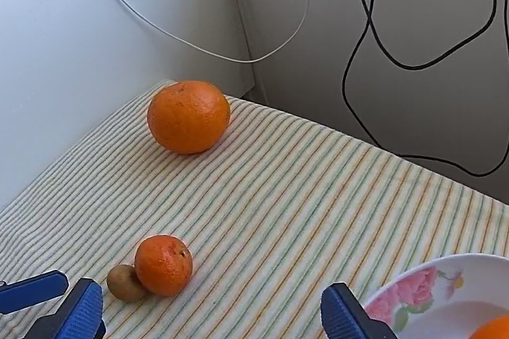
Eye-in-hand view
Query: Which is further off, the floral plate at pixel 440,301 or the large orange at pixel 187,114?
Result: large orange
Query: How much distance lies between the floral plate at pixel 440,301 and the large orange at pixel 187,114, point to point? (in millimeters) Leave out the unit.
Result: 221
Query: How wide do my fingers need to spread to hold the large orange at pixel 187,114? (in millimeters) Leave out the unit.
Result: 70
